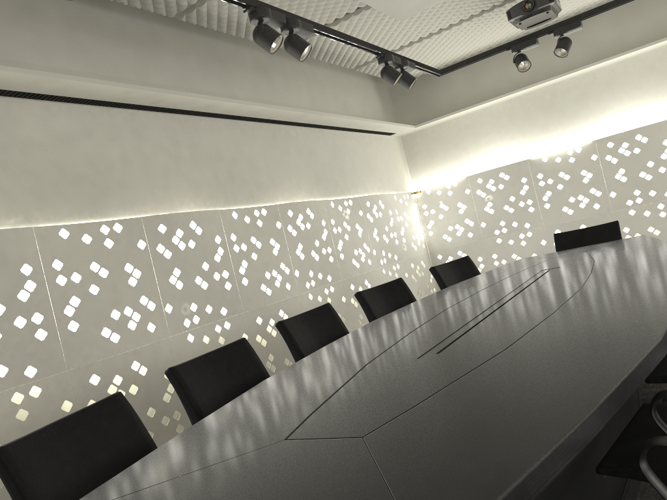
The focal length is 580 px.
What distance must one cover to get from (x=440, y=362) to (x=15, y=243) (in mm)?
1927

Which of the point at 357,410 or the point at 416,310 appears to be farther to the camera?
the point at 416,310

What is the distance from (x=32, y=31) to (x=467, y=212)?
416 centimetres

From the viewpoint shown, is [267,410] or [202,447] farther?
[267,410]

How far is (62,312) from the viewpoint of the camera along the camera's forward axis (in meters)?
2.58

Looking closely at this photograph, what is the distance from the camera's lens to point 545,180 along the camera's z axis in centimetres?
537

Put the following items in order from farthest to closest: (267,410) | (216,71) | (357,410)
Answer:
(216,71)
(267,410)
(357,410)

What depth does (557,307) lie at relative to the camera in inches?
71.4

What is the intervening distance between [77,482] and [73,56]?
2.36 m

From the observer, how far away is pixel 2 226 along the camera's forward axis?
8.18 ft

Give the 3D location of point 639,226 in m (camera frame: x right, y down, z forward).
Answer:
(2.66, -0.21, 5.02)

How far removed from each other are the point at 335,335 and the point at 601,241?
211cm

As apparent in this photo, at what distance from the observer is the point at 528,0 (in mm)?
3986

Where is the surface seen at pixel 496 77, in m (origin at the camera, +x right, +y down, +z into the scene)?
(1.59, -1.68, 5.62)

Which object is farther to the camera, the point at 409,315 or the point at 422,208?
the point at 422,208

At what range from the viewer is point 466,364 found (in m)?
1.37

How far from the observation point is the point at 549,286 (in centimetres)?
229

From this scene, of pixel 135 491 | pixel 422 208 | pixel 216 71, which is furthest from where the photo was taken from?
pixel 422 208

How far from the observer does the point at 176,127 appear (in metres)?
3.48

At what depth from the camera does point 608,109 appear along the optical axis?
5.15m

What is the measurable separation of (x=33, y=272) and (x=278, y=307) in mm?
1627

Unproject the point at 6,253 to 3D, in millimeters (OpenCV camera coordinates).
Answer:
(-1366, 15, 2411)

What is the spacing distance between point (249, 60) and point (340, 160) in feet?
4.03
